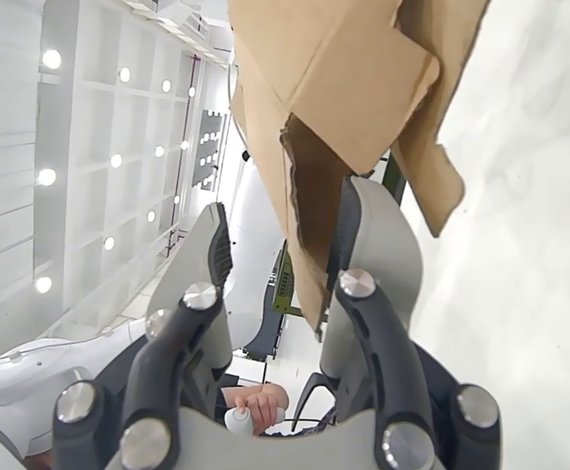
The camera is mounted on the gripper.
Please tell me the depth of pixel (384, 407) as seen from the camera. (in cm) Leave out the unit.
6.3
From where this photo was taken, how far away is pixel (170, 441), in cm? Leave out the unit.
6.0
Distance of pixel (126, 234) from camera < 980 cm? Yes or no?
yes
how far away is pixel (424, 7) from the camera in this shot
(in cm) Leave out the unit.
9.8
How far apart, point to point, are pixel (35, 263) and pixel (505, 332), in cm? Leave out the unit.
544.7
